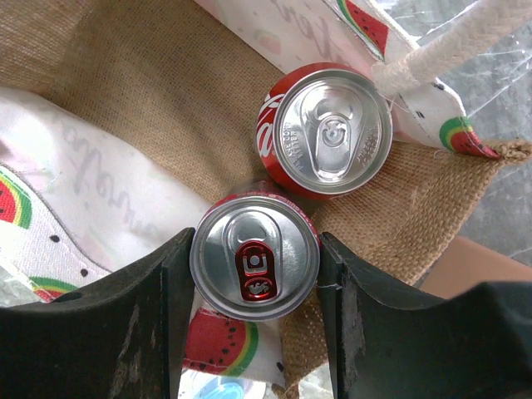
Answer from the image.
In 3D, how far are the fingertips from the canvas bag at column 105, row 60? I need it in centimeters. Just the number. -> 18
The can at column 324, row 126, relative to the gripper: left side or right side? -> right
